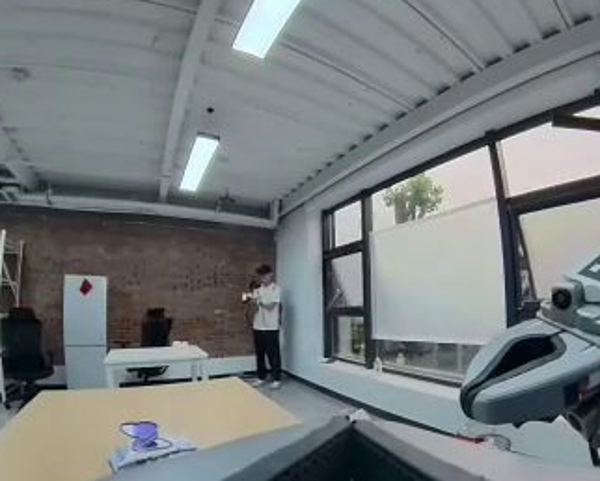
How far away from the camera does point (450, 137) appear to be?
95.19 inches

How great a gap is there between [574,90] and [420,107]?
137.4 cm

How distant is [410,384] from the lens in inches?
94.47

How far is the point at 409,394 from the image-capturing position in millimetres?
2275

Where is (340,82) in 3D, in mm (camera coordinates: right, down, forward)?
(312, -1381, 2318)

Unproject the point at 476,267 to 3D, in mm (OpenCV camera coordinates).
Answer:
(1612, 213, 2258)

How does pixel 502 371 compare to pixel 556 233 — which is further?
pixel 556 233

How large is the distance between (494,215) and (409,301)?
131.9cm

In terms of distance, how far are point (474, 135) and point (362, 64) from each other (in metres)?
1.234

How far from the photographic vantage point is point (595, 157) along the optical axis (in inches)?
56.60

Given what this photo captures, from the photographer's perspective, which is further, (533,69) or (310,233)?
(310,233)

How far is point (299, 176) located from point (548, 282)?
3.395 metres

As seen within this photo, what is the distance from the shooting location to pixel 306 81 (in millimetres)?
2324

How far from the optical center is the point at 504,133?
2119 mm

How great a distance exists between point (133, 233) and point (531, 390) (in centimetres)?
499.6

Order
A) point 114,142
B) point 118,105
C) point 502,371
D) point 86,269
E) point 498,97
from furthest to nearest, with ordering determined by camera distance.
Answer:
1. point 86,269
2. point 114,142
3. point 118,105
4. point 498,97
5. point 502,371

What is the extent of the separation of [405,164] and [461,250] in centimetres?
119.0

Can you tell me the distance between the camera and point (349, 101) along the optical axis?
2.546m

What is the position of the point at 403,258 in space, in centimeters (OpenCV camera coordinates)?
(118.4, 18.6, 307.4)

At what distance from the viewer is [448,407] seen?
1.875 metres

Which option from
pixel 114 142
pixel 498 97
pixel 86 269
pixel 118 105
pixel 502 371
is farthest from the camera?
pixel 86 269

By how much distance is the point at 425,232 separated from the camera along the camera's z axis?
283.3 centimetres

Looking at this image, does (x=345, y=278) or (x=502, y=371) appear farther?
(x=345, y=278)
